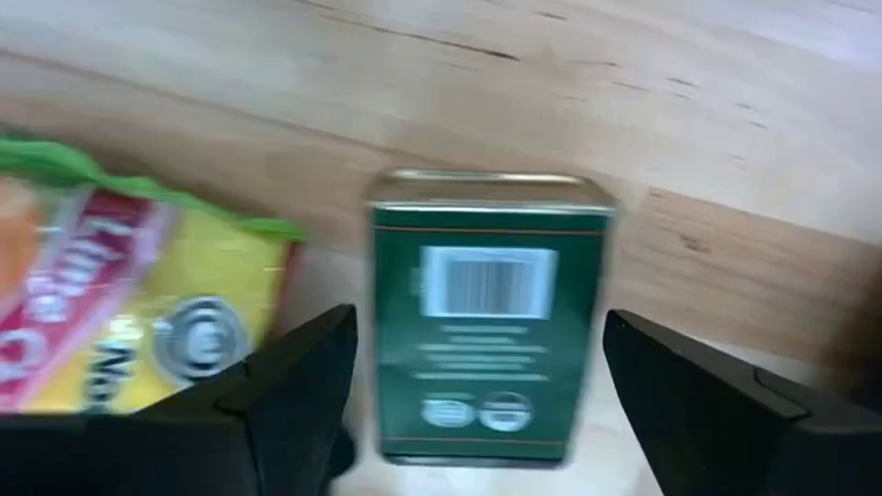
Prompt: As viewed from the wrist camera, by how much is the ramen packet @ (x=142, y=273) above or below the gripper's line?
Response: 1.0 centimeters up

Prompt: up or down in the picture so the gripper points at the green tin @ (x=491, y=239)
(1) up (2) down
Response: (1)

Prompt: To get my fingers lined up with the ramen packet @ (x=142, y=273), which way and how far do I move sideways?
(1) 8.7 centimeters right (2) 8.7 centimeters left
Response: (2)

Prompt: How close are the fingertips to the barcode label @ (x=491, y=283), distance-wise?
Response: 1.0 centimeters

Prompt: How far forward, along the gripper's axis, is the ramen packet @ (x=142, y=273) from the tips of the jaws?
Response: 0.9 centimeters

